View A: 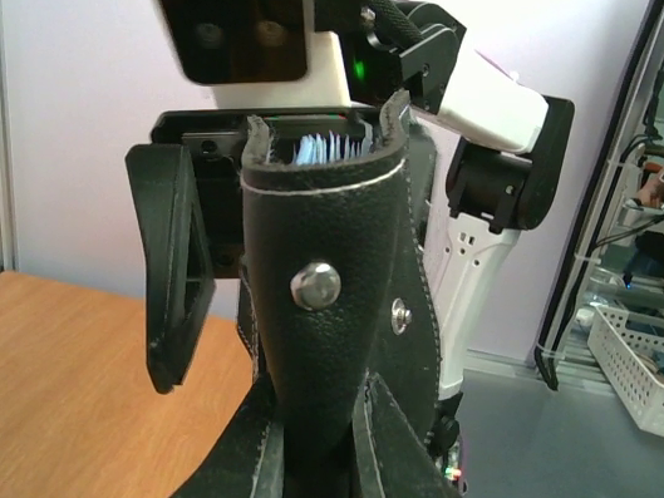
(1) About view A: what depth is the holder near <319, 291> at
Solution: About 6.5 centimeters
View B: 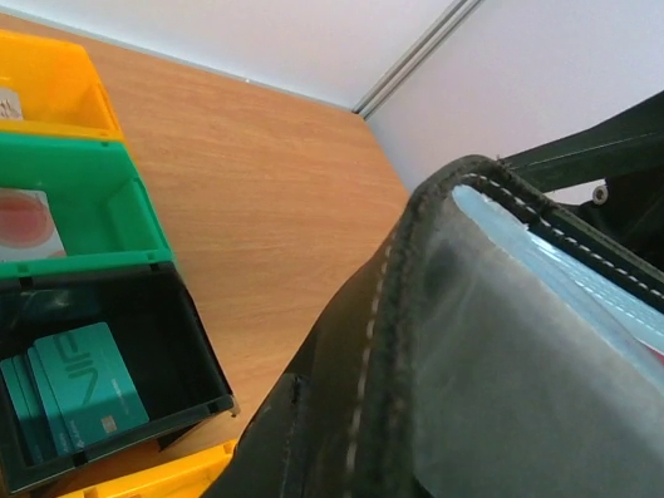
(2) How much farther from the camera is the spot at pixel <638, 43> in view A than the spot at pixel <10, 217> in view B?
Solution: 32.2 centimeters
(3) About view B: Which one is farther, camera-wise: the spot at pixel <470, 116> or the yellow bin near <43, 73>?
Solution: The spot at pixel <470, 116>
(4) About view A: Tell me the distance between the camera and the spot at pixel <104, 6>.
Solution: About 73.8 centimeters
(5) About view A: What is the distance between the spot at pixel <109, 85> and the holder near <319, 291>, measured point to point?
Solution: About 85.2 centimeters
